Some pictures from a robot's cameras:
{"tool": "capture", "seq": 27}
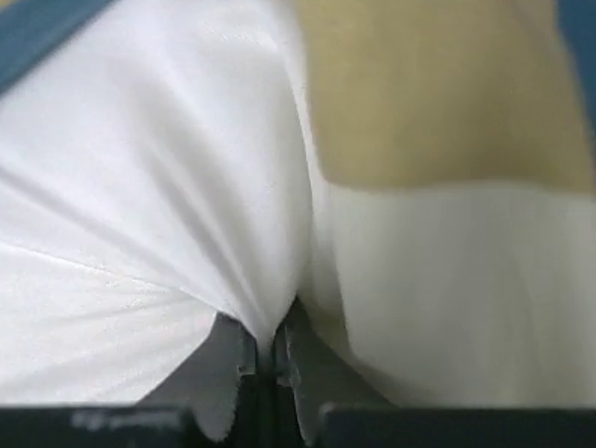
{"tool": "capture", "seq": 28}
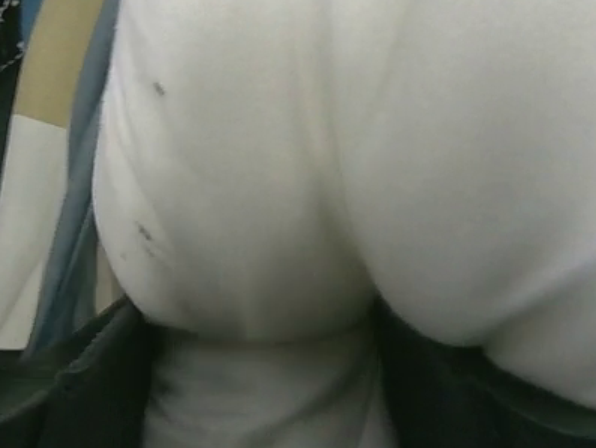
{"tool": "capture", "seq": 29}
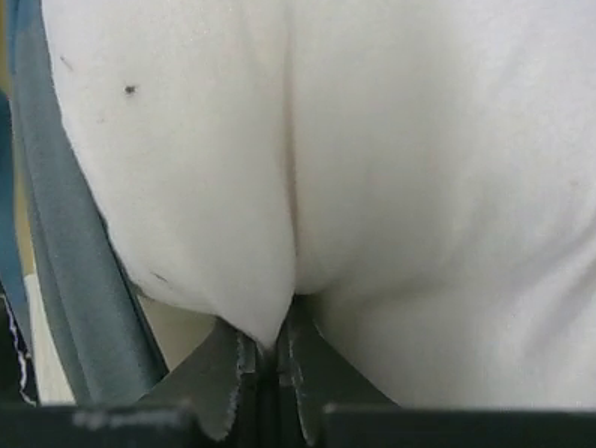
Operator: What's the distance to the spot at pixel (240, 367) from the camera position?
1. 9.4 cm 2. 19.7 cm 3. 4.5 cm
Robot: 1.
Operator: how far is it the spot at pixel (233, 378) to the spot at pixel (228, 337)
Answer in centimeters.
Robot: 1.9 cm
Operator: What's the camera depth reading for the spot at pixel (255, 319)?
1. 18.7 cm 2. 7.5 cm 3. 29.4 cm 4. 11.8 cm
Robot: 4.
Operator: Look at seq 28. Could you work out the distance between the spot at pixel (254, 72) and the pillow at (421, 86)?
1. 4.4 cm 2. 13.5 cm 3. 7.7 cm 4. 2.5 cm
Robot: 4.
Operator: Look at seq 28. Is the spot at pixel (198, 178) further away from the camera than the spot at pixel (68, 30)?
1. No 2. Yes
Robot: 1.
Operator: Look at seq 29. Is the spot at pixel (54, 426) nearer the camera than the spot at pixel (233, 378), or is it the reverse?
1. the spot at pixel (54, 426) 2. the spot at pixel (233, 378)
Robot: 1.
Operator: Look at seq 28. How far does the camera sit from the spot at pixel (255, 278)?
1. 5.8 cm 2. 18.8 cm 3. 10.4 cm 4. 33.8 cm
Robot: 3.
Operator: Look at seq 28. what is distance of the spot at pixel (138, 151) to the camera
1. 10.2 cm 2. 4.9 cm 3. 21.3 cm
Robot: 1.
